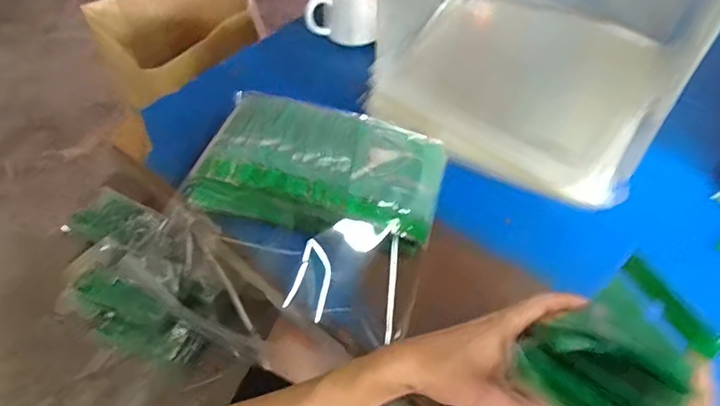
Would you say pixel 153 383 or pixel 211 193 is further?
pixel 153 383

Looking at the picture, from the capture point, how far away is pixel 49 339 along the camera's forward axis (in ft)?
4.655

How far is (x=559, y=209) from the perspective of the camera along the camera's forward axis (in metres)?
0.568

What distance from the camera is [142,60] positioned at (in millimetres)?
1069

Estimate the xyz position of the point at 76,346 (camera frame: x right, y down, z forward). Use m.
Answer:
(-0.749, 0.381, 1.366)

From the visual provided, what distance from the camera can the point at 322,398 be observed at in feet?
1.252

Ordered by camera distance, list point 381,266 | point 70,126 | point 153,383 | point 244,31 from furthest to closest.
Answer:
point 70,126, point 153,383, point 244,31, point 381,266

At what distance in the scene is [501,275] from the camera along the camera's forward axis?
0.519 metres

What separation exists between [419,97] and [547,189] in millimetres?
222

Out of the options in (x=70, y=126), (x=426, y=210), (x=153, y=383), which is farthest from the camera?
(x=70, y=126)

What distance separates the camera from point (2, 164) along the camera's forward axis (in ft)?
5.433

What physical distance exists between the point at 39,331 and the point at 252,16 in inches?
43.07

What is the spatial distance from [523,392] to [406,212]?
0.730 feet

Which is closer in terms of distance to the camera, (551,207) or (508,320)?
(508,320)

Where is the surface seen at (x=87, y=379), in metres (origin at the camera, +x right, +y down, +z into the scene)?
(-0.664, 0.432, 1.257)

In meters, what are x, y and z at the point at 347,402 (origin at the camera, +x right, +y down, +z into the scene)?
(-0.009, 0.153, 0.381)

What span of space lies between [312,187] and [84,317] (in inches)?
41.97

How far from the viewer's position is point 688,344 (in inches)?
13.68

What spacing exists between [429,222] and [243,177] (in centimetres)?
20.7

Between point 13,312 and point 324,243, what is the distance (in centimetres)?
135.8

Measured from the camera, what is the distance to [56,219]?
157.1cm

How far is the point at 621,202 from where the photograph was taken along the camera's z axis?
557 mm
